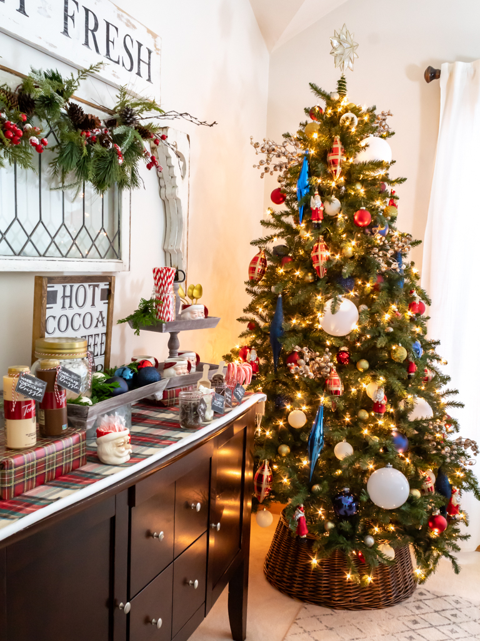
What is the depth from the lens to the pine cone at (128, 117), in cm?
153.4
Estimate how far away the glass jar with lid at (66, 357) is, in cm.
121.6
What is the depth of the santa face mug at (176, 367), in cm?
162.4
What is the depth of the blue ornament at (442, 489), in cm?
213.3
